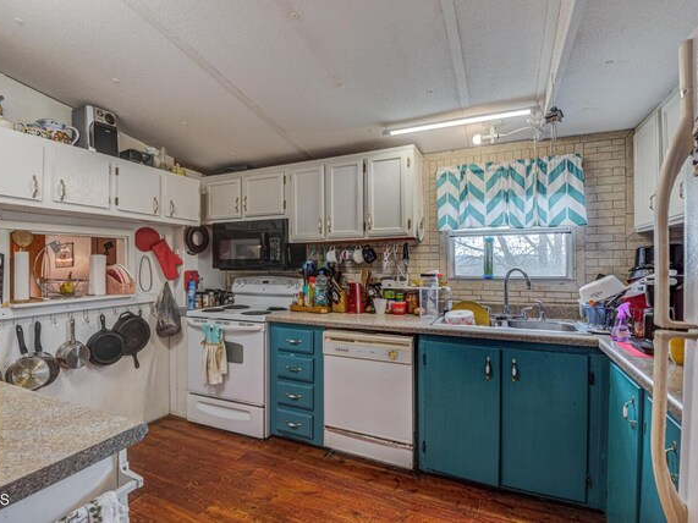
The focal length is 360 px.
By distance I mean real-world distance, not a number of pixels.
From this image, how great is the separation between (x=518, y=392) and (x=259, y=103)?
2442 millimetres

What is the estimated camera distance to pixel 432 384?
2273 mm

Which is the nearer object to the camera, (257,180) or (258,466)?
(258,466)

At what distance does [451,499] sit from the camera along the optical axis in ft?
6.87

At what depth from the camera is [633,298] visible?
1.98 metres

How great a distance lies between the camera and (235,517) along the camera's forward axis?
191cm

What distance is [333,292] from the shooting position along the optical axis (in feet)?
9.93

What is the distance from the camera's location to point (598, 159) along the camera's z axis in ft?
8.66

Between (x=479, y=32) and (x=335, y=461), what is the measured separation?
8.78ft

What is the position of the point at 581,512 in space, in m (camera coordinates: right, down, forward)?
(1.26, 1.36, 2.00)

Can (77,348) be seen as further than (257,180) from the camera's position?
No

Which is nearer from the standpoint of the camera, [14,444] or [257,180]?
[14,444]

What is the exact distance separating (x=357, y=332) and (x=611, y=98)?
6.72 feet

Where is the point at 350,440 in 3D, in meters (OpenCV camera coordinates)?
(0.00, 1.24, 2.50)

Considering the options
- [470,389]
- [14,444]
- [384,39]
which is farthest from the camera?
[470,389]

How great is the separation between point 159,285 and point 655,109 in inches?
151

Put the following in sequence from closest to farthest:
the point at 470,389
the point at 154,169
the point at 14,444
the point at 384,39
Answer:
the point at 14,444
the point at 384,39
the point at 470,389
the point at 154,169

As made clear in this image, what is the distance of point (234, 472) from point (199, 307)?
59.3 inches

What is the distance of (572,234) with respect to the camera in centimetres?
271

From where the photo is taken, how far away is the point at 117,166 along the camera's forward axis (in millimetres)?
2590

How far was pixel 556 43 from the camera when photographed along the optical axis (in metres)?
1.72

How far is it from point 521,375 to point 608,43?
5.43ft

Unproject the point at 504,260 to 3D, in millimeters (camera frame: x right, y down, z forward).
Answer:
(1221, -5, 2892)
